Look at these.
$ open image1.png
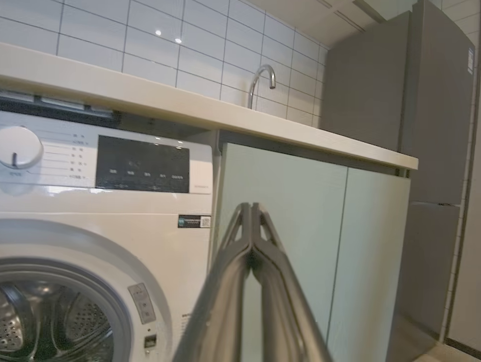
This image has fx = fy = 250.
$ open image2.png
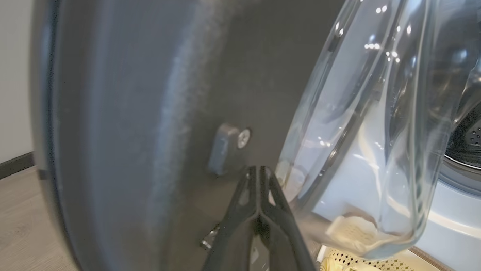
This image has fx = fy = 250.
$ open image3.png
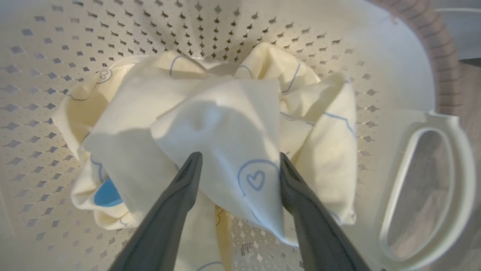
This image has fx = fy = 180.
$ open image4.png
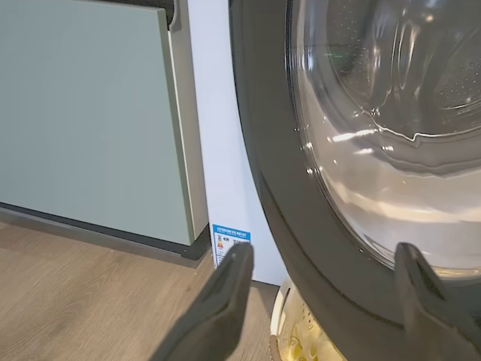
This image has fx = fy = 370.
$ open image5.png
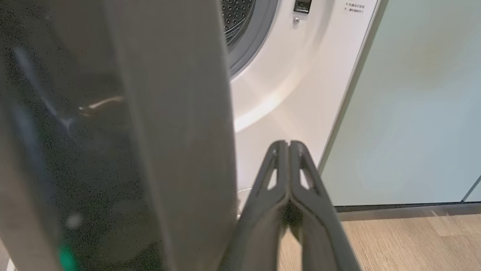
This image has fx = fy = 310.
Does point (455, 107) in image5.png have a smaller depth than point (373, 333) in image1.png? yes
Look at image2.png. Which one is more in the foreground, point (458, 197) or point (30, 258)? point (458, 197)
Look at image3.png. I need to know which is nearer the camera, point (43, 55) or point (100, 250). point (43, 55)
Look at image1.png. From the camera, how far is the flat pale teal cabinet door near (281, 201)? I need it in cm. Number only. 52.1
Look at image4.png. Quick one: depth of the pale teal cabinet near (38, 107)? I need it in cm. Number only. 61.0
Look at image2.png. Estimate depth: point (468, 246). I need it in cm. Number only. 42.0
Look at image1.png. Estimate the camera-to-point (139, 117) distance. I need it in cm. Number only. 43.2
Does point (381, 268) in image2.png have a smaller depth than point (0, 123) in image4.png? yes
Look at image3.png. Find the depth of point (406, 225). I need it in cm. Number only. 10.6
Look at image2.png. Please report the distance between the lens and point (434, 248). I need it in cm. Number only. 46.2
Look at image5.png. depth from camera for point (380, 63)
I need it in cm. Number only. 42.7
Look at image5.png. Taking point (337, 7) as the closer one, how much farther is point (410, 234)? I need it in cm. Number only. 33.9
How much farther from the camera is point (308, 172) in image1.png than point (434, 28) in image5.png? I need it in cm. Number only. 16.0
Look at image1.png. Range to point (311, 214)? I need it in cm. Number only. 56.5
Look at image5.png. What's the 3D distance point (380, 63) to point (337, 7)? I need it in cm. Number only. 11.7
